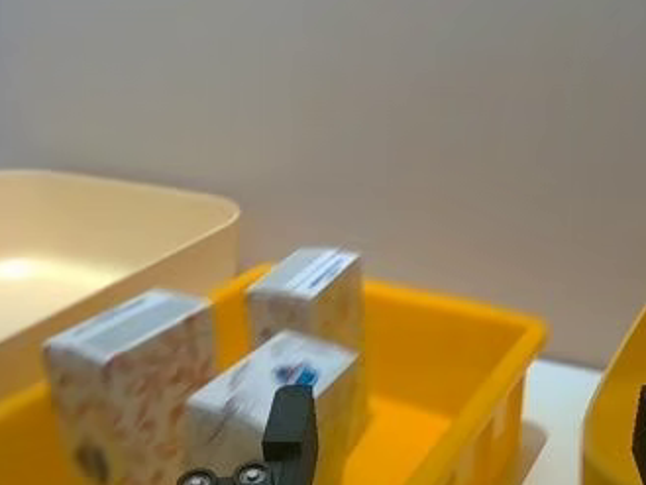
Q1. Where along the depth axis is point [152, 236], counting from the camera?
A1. about 60.9 cm

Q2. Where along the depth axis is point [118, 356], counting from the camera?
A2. about 30.1 cm

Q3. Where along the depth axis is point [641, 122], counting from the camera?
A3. about 43.5 cm

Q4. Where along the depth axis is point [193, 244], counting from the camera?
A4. about 49.4 cm

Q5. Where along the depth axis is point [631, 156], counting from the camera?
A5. about 44.3 cm

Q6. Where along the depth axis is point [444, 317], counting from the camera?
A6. about 41.9 cm

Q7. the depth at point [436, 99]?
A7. about 49.1 cm

